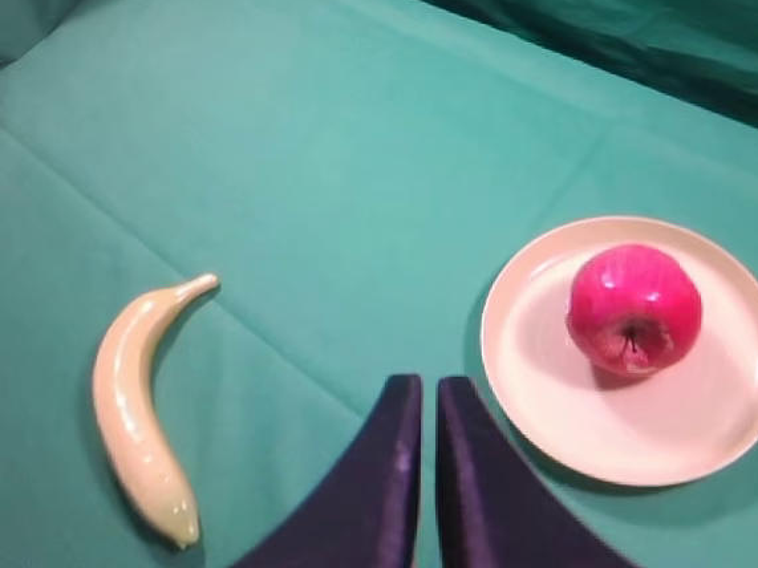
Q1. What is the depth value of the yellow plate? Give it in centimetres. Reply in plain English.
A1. It's roughly 39.9 cm from the lens.

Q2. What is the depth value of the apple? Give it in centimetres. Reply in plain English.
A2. It's roughly 37.2 cm from the lens.

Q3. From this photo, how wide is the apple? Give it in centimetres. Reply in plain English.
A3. That'd be about 7.6 cm.

